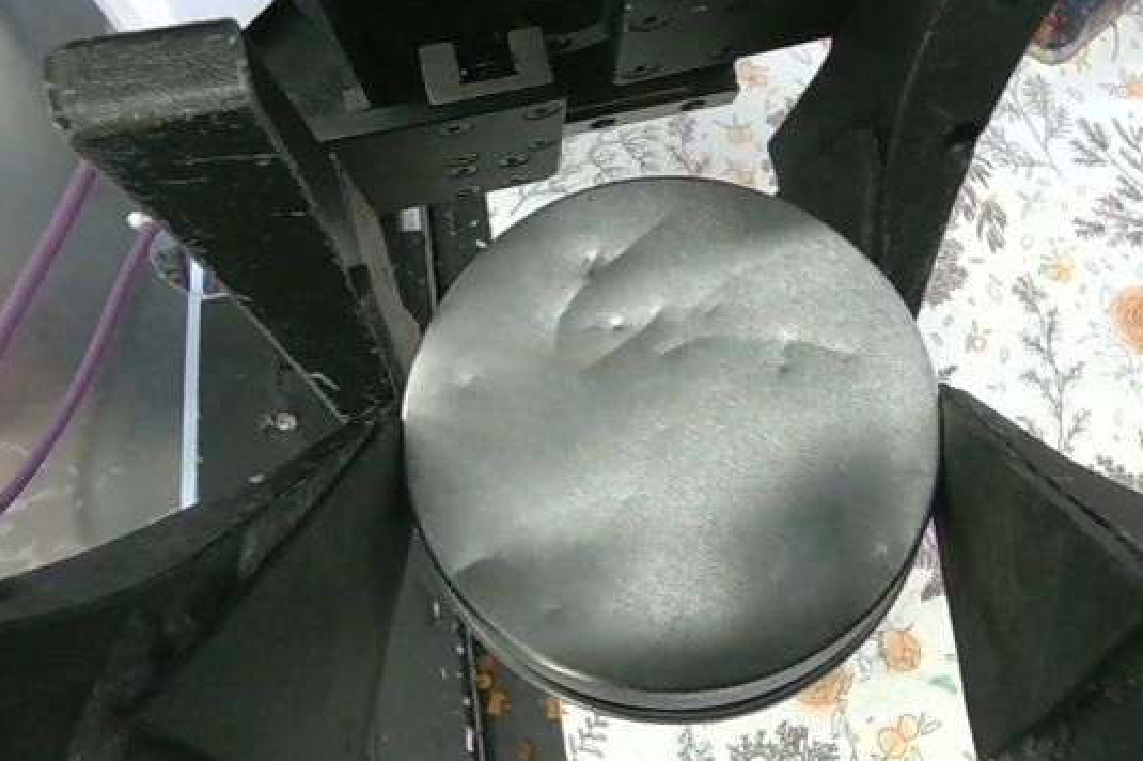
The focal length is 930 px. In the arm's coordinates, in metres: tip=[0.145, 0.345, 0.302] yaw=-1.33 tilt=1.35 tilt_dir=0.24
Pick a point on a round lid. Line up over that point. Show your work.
Round lid: pixel (674, 411)
Spot straight below the gripper: (668, 412)
Error right in the picture: about 0.002 m
Error up in the picture: about -0.004 m
Picture right, in the arm's axes = (cos(yaw), sin(yaw)) = (cos(-1.33), sin(-1.33)) = (0.238, -0.971)
Picture up, in the arm's axes = (-sin(yaw), cos(yaw)) = (0.971, 0.238)
Move = error right * picture right + error up * picture up = 0.002 * (0.238, -0.971) + (-0.004) * (0.971, 0.238) = (-0.003, -0.003) m
Goal = tip + move = (0.145, 0.345) + (-0.003, -0.003) = (0.142, 0.342) m
Length of the move = sqrt((-0.003)^2 + (-0.003)^2) = 0.004 m
Lined up before the move (within 0.02 m)? 0.004 < 0.02, so yes
